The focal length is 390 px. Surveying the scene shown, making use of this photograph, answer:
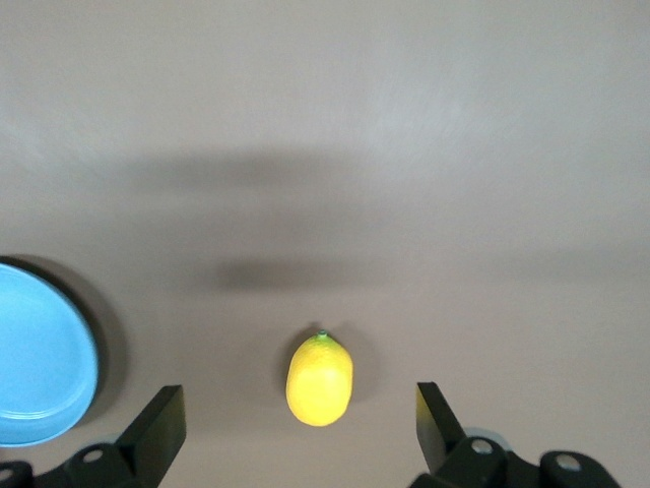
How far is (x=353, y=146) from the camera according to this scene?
1.148 ft

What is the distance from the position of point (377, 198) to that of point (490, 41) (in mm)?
160

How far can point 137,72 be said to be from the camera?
1.113ft

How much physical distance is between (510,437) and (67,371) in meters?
0.472

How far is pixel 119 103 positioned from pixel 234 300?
0.680ft

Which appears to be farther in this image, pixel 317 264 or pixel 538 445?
pixel 538 445

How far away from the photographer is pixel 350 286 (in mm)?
382

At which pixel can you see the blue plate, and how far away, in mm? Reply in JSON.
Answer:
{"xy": [36, 355], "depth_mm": 401}

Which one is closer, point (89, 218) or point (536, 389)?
point (89, 218)

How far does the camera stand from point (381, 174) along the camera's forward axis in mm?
355

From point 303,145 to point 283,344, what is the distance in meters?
0.196

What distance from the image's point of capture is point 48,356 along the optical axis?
401mm

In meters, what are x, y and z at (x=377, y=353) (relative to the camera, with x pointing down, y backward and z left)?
(0.109, -0.399, -0.051)

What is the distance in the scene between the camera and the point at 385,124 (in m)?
0.344

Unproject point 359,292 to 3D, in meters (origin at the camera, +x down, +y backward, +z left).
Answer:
(0.045, -0.383, -0.031)

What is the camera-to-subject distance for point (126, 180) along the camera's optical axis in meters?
0.362

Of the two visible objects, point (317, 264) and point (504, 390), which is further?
point (504, 390)

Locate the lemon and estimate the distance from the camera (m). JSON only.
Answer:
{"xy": [320, 380], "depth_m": 0.343}

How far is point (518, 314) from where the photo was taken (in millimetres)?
384
